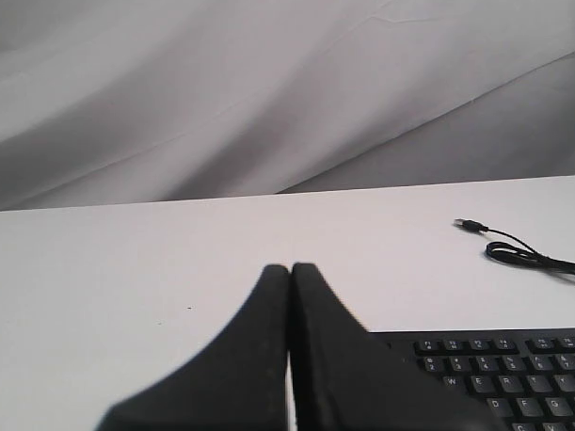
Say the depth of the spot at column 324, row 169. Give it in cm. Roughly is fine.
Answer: Around 73 centimeters.
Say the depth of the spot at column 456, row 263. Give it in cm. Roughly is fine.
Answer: Around 41 centimeters.
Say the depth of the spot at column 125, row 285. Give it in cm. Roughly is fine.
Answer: Around 46 centimeters.
